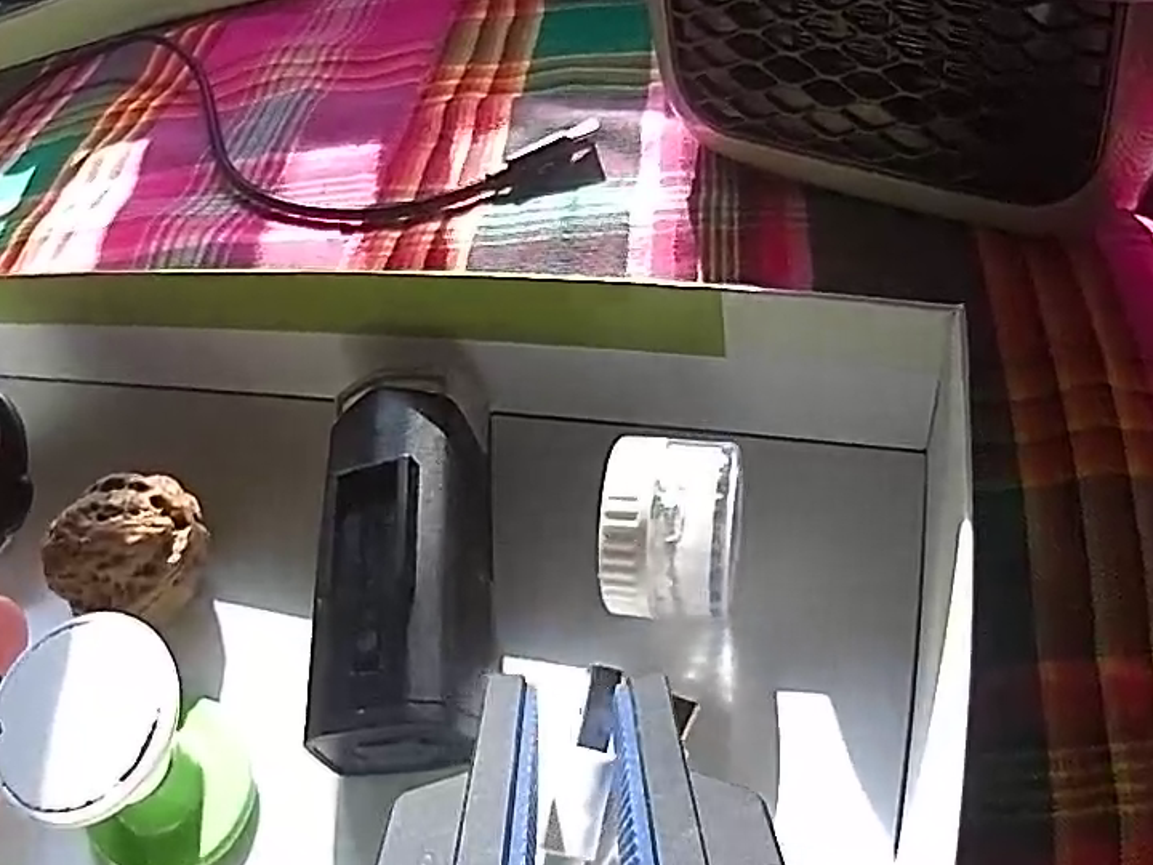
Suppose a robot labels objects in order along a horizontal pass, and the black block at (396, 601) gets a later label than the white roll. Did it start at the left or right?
right
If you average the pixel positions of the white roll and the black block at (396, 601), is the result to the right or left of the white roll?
left
